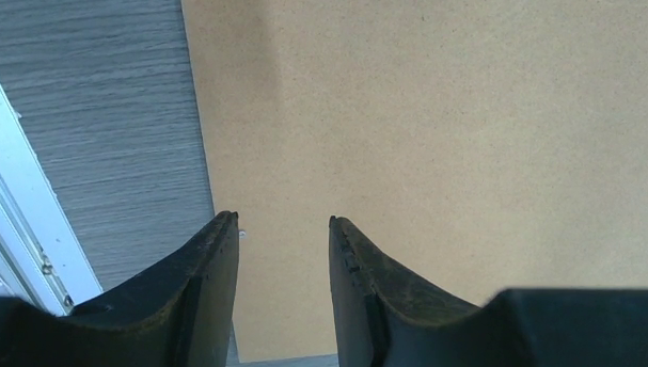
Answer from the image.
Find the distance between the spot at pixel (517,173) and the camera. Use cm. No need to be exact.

I'd estimate 24cm.

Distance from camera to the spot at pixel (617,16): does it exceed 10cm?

yes

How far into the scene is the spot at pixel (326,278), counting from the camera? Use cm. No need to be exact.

Looks like 27cm.

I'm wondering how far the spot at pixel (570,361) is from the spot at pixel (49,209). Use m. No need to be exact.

0.26m or so.

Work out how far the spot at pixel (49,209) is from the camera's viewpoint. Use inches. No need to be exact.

Maybe 9in.

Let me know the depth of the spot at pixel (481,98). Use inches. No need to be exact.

That's 8in.

